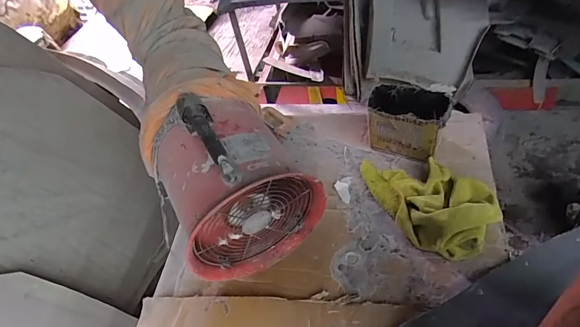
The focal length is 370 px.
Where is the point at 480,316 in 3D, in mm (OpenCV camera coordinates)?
(342, 274, 666)

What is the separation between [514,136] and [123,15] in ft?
5.558

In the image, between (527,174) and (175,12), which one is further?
(527,174)

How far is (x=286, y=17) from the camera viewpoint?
6.790 feet

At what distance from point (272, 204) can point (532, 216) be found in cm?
127.9

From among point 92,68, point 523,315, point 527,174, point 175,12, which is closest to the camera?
point 523,315

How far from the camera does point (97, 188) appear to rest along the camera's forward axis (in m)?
1.420

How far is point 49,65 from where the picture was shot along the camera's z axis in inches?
64.20

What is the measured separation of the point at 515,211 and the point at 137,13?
1600mm

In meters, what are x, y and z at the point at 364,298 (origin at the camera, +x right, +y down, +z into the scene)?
(0.148, 0.269, 0.741)

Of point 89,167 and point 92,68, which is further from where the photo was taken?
point 92,68

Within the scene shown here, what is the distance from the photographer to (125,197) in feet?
4.814

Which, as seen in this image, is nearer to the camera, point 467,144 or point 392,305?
point 392,305

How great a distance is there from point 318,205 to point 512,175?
1.282 meters

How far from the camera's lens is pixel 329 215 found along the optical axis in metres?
0.884

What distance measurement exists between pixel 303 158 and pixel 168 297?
467 mm

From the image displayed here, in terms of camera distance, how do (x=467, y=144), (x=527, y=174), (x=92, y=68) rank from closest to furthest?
(x=467, y=144)
(x=527, y=174)
(x=92, y=68)

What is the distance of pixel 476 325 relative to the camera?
659mm

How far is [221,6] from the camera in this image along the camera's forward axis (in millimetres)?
1949

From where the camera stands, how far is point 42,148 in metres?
1.333

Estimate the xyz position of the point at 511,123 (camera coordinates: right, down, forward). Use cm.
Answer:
(102.5, -18.5, 172.2)

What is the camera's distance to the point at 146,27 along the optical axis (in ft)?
3.756

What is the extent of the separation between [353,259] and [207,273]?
0.310 m
